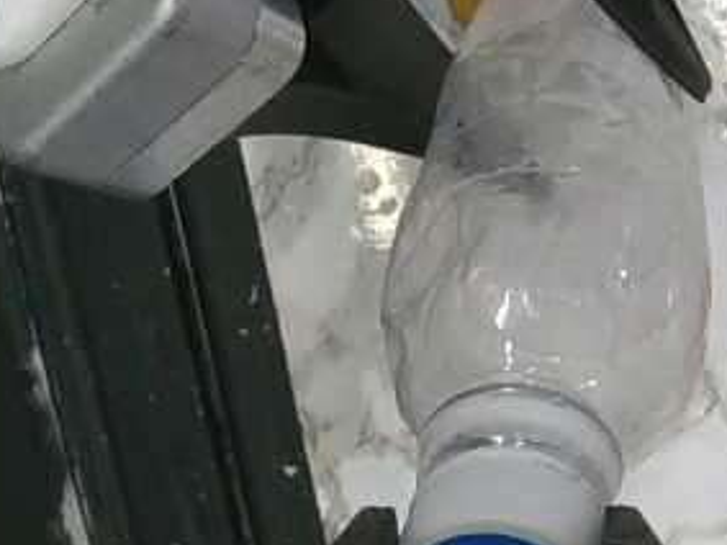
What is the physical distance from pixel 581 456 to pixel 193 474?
0.988ft

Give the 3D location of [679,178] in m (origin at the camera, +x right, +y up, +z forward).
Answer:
(0.061, 0.019, 0.193)

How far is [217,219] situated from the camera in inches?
16.30

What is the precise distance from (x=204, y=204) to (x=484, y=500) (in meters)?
0.303

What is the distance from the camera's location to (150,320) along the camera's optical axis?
421 millimetres

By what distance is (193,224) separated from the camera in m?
0.417

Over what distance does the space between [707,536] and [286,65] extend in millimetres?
282

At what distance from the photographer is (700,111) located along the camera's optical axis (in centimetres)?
35.8

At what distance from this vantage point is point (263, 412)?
0.413m

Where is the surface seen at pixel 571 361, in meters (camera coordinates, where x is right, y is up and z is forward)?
(0.032, -0.013, 0.151)

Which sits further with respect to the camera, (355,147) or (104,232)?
(104,232)

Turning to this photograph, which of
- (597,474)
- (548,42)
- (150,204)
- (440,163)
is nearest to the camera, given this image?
(597,474)

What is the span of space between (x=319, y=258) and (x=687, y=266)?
23.9 cm

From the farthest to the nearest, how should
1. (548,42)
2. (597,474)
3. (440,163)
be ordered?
1. (548,42)
2. (440,163)
3. (597,474)

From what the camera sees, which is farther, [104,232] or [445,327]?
[104,232]

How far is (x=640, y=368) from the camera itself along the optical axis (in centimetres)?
15.8

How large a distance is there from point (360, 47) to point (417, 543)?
147 millimetres

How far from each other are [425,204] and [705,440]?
0.714 feet

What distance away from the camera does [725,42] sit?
35.5 cm

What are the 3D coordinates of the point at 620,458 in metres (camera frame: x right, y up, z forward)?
(0.039, -0.028, 0.149)

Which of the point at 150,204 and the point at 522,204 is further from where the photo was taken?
the point at 150,204

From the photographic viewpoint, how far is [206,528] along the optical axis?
41.7cm

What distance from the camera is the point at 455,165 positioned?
0.626ft
